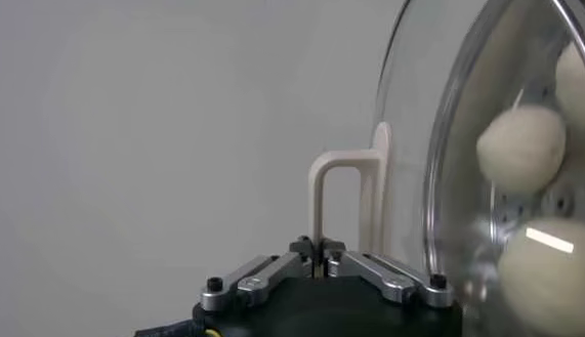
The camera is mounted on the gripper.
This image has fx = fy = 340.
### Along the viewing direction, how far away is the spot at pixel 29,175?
566 mm or so.

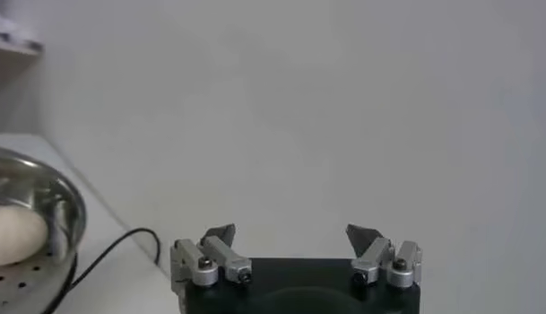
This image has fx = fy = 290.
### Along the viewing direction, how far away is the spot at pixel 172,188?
556 mm or so.

